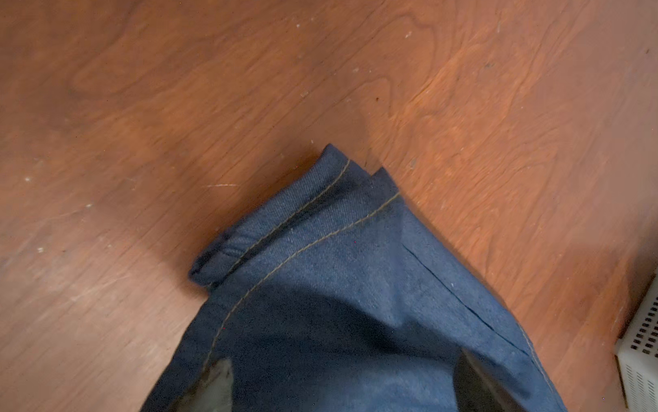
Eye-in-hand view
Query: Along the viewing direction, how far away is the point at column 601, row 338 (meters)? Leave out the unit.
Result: 0.388
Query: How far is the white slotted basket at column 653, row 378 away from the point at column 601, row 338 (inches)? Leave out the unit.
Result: 3.4
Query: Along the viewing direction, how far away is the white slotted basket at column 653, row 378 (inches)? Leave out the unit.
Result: 14.7
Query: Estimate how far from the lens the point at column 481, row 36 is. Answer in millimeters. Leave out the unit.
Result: 184
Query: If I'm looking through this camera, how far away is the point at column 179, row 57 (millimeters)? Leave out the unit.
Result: 117
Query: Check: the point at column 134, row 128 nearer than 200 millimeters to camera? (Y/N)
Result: Y
